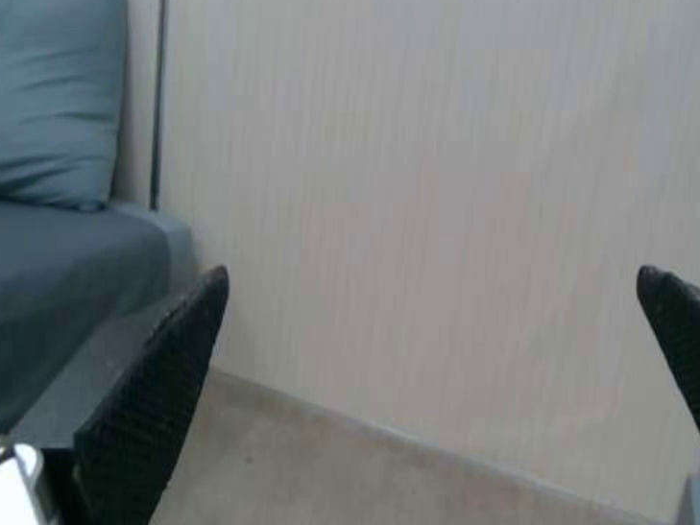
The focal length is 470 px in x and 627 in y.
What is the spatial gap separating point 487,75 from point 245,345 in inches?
29.32

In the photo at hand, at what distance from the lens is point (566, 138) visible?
0.86 meters

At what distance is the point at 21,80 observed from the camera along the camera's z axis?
1023mm

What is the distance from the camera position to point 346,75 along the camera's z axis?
996mm

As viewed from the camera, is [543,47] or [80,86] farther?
[80,86]

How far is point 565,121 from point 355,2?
0.45 meters

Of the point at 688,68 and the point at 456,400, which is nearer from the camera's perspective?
the point at 688,68

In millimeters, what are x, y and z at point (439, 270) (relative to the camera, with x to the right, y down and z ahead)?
(193, 13, 1000)

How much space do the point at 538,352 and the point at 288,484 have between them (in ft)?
1.78

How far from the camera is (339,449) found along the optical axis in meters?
1.02

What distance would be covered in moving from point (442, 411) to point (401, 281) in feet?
0.80

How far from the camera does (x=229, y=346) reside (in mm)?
1222

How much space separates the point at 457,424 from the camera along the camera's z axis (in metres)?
1.05

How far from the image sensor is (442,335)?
40.29 inches

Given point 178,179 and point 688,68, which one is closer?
point 688,68

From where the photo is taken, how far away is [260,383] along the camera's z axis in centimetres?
120.6

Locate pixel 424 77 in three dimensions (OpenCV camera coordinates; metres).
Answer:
(0.152, -0.279, 0.940)

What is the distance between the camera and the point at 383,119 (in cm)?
98.5

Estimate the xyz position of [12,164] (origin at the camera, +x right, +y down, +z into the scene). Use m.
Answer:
(-0.652, -0.142, 0.977)

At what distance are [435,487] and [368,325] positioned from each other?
11.90 inches

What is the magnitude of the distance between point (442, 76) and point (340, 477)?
24.98 inches
